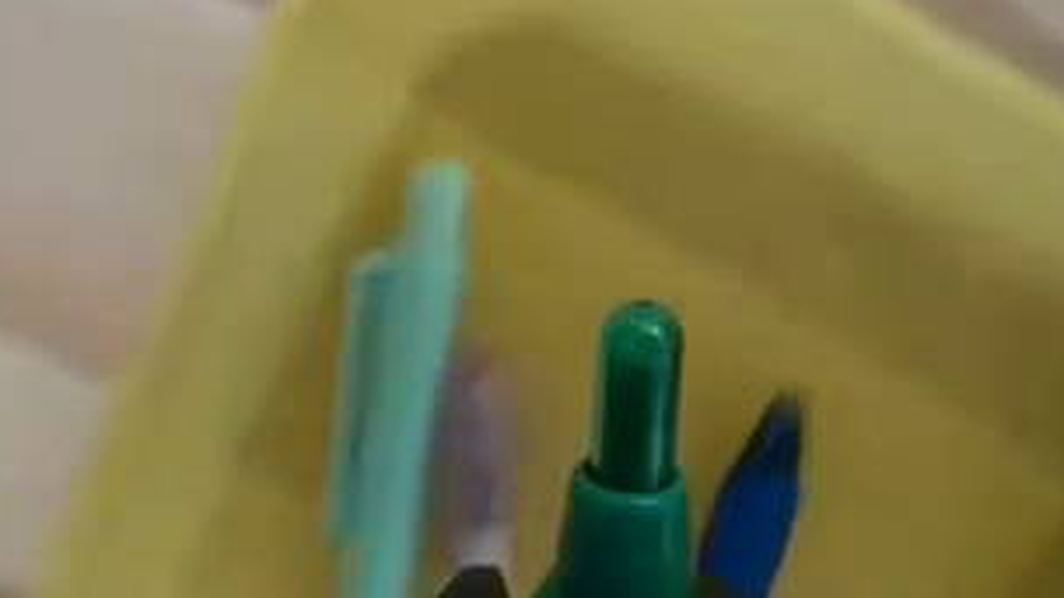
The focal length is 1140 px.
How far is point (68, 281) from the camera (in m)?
0.147
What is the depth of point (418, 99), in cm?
13.8
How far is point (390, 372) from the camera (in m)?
0.143
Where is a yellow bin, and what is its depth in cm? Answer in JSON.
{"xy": [397, 5], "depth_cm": 13.4}
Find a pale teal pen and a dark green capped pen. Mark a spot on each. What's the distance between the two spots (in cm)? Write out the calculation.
Pale teal pen: at (397, 389), depth ≈ 14.4 cm
Dark green capped pen: at (635, 477), depth ≈ 8.1 cm
Offset in the image plane ≈ 2.3 cm
Depth offset = 14.4 - 8.1 = 6.3 cm
Total distance = sqrt(offset in the image plane^2 + depth offset^2) = sqrt(2.3^2 + 6.3^2) = 6.7 cm
